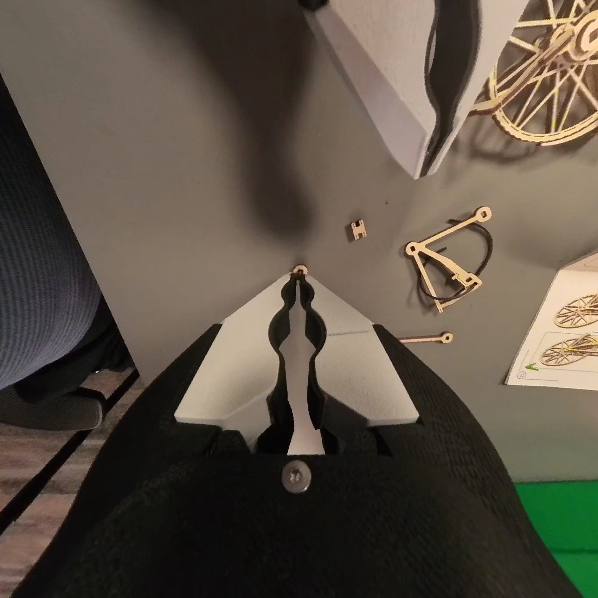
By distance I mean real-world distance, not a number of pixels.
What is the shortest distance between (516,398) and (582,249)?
0.379 feet

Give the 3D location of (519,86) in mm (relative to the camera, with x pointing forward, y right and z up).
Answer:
(96, 83, 79)

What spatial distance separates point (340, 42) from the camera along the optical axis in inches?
2.32

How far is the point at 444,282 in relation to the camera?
159 mm

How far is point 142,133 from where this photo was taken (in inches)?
5.29

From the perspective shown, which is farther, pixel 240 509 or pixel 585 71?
pixel 585 71

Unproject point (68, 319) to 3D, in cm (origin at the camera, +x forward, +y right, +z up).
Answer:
(22.0, -19.8, -1.8)

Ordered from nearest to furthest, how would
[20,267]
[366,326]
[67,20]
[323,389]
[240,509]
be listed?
1. [240,509]
2. [323,389]
3. [366,326]
4. [67,20]
5. [20,267]

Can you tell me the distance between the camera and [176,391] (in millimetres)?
72

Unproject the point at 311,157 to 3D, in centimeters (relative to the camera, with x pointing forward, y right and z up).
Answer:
(13.5, 0.7, 7.4)

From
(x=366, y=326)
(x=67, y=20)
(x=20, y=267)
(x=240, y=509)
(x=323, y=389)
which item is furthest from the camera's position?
(x=20, y=267)

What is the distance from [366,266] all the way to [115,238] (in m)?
0.16

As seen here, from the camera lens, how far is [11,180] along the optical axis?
0.16 meters

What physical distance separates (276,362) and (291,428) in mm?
167

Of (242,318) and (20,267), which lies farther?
(20,267)

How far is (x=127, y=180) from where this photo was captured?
0.14m

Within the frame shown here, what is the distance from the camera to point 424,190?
0.14 metres

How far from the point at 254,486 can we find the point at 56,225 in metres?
0.23

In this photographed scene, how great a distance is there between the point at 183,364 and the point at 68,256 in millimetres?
190

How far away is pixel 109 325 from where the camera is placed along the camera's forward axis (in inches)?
10.97

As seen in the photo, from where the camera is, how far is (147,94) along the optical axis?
0.13 meters

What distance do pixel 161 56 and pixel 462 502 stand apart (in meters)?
0.19

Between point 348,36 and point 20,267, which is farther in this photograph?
point 20,267
